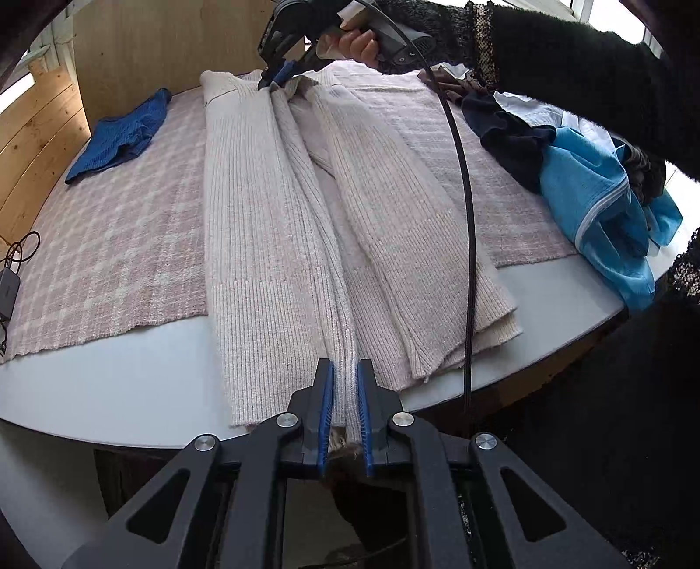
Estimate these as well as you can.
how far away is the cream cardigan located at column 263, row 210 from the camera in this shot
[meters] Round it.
~0.17 m
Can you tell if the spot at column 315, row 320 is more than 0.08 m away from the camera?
yes
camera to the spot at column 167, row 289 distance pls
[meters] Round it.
~0.16 m
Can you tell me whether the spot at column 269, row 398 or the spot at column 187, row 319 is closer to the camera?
the spot at column 269, row 398
